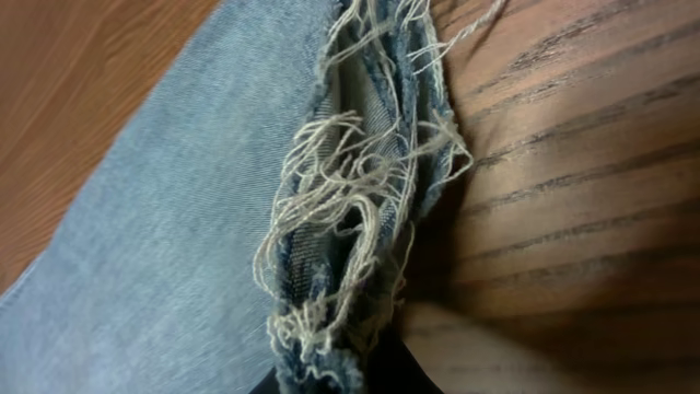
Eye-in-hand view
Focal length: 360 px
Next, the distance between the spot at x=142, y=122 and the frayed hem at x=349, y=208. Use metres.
0.127 m

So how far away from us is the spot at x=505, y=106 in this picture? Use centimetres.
8.4 cm

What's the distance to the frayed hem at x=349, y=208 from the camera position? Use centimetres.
10.3 cm

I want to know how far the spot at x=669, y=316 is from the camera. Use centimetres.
7.2 cm

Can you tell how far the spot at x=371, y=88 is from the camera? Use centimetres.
10.0 cm

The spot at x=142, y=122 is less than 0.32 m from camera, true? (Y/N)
Y

